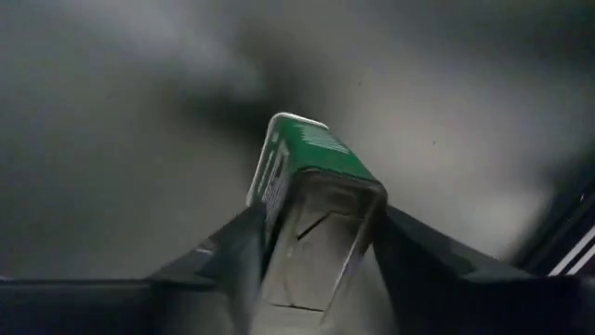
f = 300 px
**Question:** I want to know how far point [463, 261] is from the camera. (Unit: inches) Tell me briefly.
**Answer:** The range from the camera to point [463, 261] is 2.5 in.

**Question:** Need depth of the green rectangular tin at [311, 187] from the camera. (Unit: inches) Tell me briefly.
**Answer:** The range from the camera to the green rectangular tin at [311, 187] is 3.3 in.

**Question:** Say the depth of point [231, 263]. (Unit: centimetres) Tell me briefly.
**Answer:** From where the picture was taken, point [231, 263] is about 6.4 cm away.

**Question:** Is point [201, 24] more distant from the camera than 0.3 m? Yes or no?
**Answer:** no

